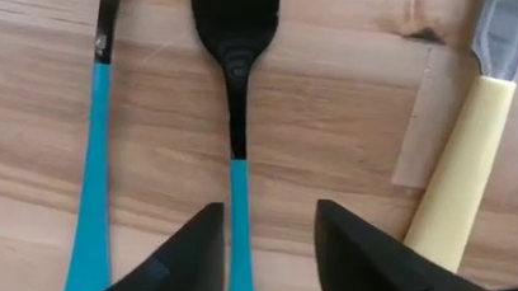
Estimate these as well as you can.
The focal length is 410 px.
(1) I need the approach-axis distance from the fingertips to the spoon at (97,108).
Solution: That'd be 2.7 cm.
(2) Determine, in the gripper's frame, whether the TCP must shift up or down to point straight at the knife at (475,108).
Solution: The gripper should go up.
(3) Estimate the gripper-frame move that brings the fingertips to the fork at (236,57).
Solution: Shift 0.9 cm to the left, 3.8 cm up and 2.7 cm forward.
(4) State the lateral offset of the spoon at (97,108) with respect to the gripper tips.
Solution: That's 5.2 cm to the left.
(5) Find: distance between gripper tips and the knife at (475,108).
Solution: Roughly 6.8 cm.
